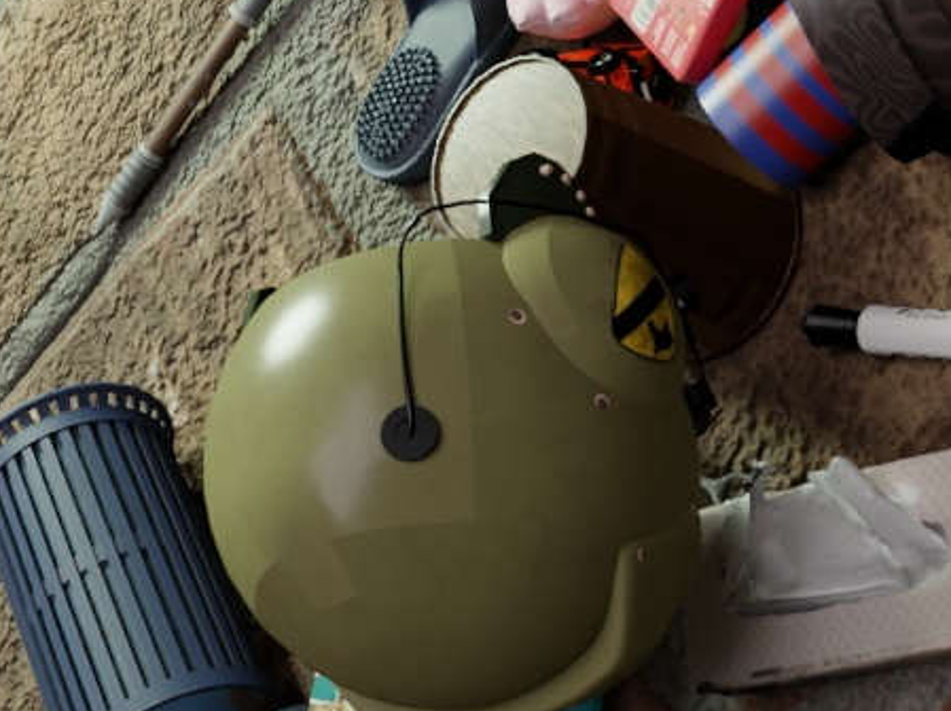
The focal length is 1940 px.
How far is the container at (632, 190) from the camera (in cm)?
101.6
